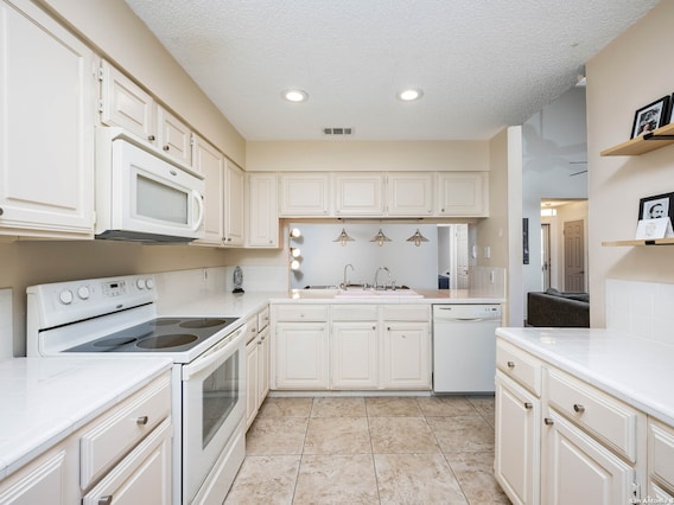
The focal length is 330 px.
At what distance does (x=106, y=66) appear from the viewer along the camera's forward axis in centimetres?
134

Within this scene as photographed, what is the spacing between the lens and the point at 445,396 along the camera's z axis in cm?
289

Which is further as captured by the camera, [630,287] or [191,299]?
[191,299]

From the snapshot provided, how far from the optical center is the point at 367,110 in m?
2.50

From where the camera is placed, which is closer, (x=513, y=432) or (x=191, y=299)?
(x=513, y=432)

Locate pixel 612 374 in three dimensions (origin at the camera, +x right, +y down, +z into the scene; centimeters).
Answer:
(89, 39, 101)

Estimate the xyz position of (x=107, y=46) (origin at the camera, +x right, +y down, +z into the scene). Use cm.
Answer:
(-91, -82, 134)

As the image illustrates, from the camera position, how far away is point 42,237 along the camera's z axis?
1.08 meters

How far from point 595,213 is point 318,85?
6.01 feet

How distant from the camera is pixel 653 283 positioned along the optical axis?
4.53 ft

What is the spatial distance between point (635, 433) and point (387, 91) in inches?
84.4

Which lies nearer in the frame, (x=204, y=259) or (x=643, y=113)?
(x=643, y=113)

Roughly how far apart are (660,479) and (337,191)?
277 cm

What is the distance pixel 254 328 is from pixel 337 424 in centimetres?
96

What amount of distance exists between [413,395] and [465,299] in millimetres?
990

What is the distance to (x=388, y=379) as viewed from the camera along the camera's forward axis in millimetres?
2856

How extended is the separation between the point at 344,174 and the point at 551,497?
2701 mm

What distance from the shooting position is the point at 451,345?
9.28ft

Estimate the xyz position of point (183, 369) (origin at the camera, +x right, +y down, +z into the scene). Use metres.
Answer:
(-0.61, 0.46, 1.32)

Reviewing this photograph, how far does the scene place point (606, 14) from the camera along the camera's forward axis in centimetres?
145

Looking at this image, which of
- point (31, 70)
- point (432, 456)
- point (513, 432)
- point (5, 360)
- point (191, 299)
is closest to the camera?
point (31, 70)

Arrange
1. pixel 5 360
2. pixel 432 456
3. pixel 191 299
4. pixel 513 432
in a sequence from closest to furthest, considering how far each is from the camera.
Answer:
pixel 5 360, pixel 513 432, pixel 432 456, pixel 191 299

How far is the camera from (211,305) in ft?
8.23
